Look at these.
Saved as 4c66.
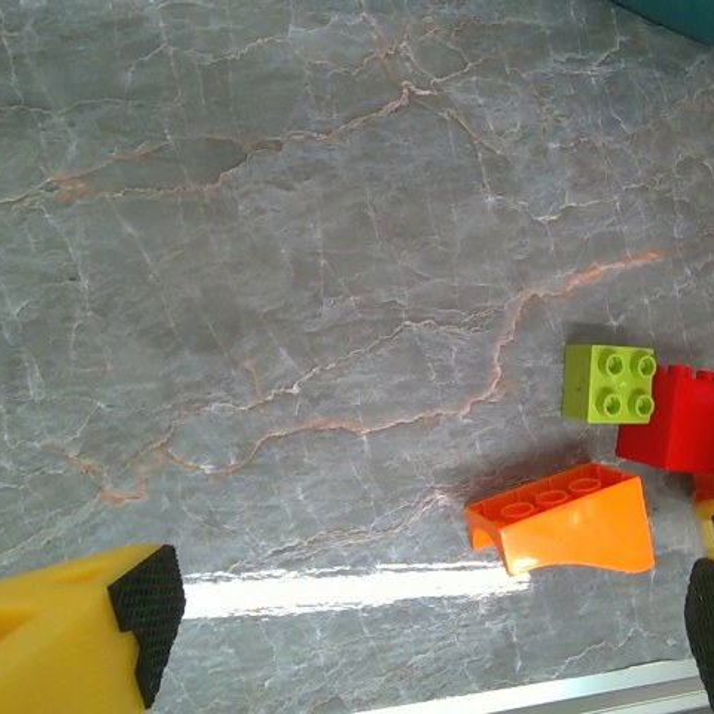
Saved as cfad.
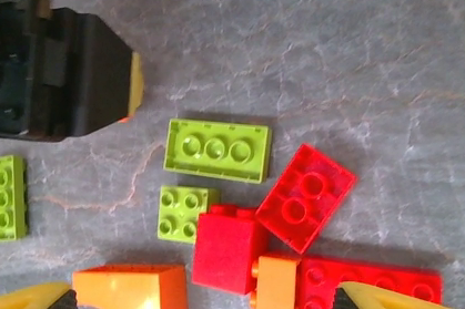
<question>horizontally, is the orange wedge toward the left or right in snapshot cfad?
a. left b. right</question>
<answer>a</answer>
